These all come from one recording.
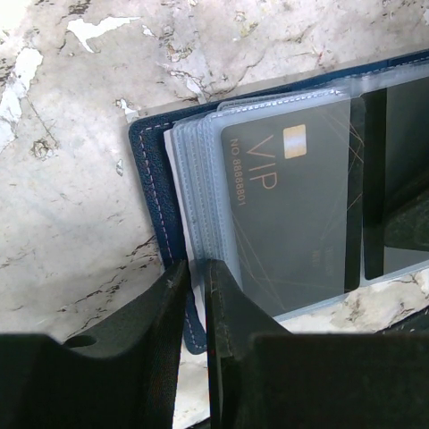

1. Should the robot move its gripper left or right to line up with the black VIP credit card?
Right.
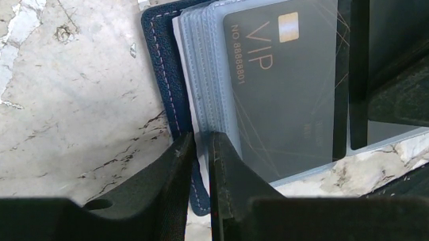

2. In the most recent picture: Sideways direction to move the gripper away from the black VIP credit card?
Left.
